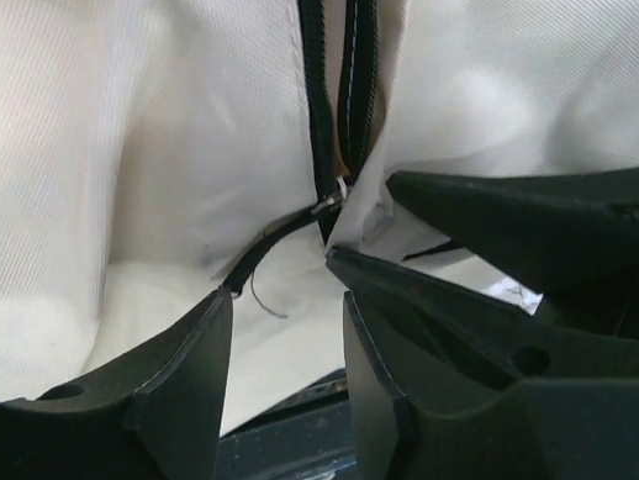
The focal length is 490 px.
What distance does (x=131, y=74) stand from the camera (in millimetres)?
130

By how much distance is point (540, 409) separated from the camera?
0.03 m

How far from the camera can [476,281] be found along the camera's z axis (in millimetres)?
254

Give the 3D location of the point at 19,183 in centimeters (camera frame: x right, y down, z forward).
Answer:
(-9.3, -1.8, 14.7)

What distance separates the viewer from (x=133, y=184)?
0.15 metres

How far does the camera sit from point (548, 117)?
0.20 metres

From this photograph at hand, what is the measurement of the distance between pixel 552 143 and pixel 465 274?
74mm

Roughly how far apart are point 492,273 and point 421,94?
4.73 inches

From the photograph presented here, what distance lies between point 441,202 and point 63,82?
0.422 ft

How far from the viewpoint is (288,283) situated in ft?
0.67

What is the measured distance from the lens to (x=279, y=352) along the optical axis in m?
0.23

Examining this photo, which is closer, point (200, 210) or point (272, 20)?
point (272, 20)

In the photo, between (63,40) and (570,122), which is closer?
(63,40)

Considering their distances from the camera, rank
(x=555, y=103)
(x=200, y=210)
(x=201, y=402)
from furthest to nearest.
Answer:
(x=555, y=103) → (x=200, y=210) → (x=201, y=402)

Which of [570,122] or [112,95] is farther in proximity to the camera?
[570,122]

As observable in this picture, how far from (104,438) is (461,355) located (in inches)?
4.16

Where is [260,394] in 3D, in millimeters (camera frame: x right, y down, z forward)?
(-29, 75, 236)

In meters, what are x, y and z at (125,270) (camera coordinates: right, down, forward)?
(-0.071, 0.011, 0.174)

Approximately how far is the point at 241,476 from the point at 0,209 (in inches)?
8.82

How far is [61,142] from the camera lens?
5.65 inches

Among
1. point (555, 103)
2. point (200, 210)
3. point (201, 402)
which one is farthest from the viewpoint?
point (555, 103)

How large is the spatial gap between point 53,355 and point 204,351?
0.10 m

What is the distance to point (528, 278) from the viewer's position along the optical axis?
0.617 ft
